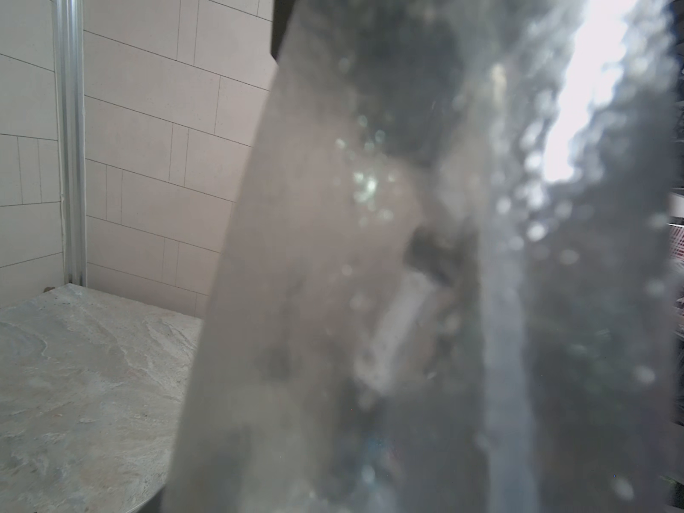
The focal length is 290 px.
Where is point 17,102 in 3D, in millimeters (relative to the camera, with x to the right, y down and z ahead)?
(-605, -271, 581)

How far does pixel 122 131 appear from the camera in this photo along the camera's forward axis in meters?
0.677

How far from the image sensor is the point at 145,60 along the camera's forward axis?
641 mm

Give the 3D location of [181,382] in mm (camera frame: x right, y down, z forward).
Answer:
(-303, 225, 551)

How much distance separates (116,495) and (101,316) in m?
0.414

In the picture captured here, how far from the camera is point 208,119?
0.663 meters

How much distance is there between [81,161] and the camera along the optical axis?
2.275ft

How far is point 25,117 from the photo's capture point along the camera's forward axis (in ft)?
1.965

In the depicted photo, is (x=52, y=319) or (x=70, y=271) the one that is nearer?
(x=52, y=319)

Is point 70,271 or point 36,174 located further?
point 70,271

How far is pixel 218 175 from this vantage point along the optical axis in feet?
2.266

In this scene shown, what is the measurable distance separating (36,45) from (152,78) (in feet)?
0.605

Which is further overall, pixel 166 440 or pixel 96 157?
pixel 96 157

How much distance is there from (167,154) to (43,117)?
0.223 m

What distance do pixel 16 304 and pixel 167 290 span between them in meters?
0.268

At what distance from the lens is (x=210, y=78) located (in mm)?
643

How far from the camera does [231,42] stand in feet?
2.051

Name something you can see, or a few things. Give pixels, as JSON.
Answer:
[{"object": "grey bottle", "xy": [401, 310]}]
